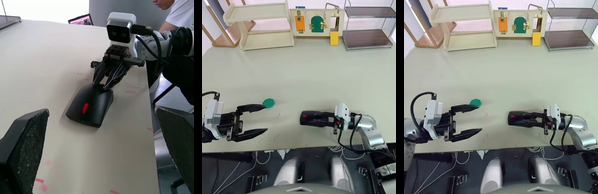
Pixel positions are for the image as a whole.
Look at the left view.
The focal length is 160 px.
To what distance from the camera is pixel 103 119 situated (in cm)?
26.2

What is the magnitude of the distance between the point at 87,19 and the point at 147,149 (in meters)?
0.959

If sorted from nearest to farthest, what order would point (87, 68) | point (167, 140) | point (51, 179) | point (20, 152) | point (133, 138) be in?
point (20, 152) → point (167, 140) → point (51, 179) → point (133, 138) → point (87, 68)

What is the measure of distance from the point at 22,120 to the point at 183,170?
80 mm

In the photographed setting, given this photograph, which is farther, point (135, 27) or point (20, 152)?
point (135, 27)

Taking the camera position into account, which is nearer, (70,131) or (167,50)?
(70,131)

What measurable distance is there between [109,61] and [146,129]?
0.154 m

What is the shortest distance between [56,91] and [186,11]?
0.825m

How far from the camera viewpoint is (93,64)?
363 millimetres

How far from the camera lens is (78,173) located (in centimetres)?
18.7

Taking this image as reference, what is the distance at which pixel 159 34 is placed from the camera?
1.125ft

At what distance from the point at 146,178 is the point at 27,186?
0.523ft

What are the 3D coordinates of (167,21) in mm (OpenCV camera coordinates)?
(372, -402, 858)

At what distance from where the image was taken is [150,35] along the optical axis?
27.6 centimetres

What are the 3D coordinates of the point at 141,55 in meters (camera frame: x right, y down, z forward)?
(0.103, -0.096, 0.373)

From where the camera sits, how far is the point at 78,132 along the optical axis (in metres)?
0.237

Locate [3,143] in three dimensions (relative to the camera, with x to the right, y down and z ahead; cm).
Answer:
(-3.6, 1.8, 5.9)

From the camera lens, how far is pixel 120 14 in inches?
10.80

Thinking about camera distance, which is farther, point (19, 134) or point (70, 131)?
point (70, 131)

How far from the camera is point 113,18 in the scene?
27.2cm

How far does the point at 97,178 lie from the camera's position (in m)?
0.184

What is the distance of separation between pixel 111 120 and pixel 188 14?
2.690ft

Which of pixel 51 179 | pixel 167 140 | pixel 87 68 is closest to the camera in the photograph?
pixel 167 140
